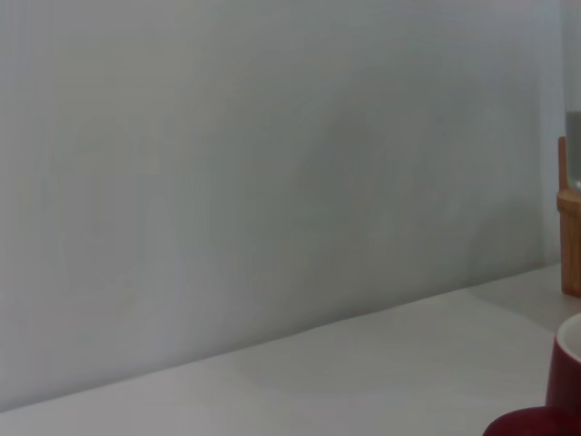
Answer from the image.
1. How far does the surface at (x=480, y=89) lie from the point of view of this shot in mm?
528
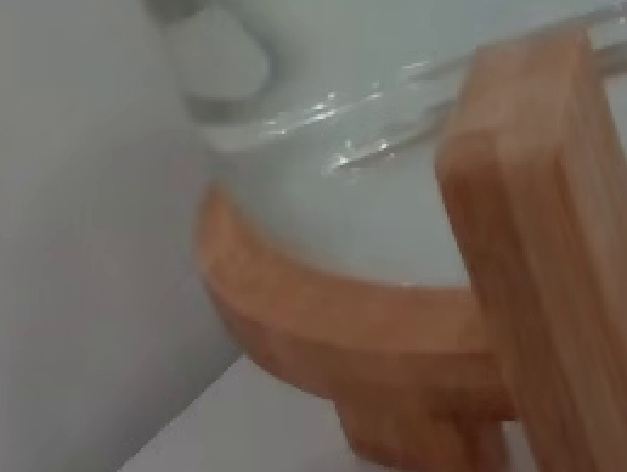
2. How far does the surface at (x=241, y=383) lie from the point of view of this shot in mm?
417
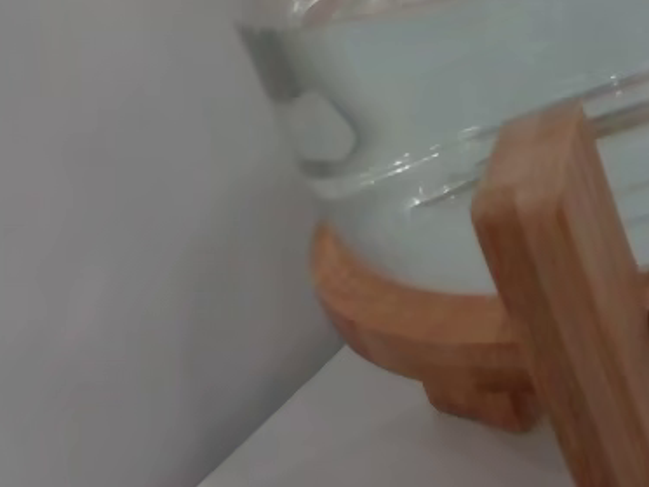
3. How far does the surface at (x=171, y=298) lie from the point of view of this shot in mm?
379
